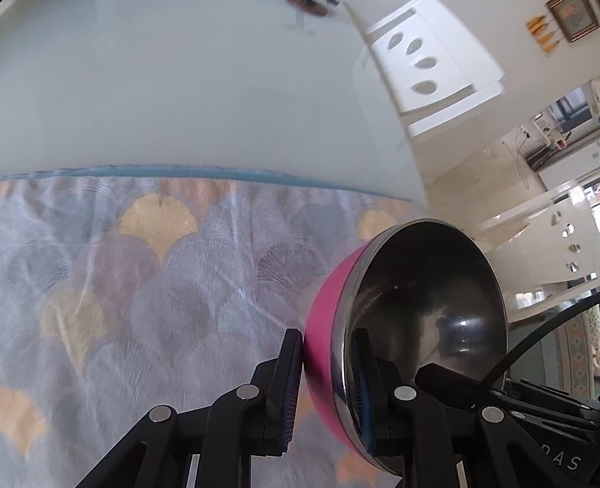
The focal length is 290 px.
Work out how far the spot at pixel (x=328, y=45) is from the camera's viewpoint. Around 0.397 metres.
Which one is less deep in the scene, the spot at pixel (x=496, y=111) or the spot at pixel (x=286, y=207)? It looks like the spot at pixel (x=286, y=207) is nearer.
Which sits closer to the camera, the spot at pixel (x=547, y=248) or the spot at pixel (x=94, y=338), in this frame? Going with the spot at pixel (x=94, y=338).
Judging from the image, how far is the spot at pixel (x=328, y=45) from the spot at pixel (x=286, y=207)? Best guess: 0.349 metres.
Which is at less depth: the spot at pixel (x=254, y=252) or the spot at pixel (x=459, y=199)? The spot at pixel (x=254, y=252) is closer to the camera.
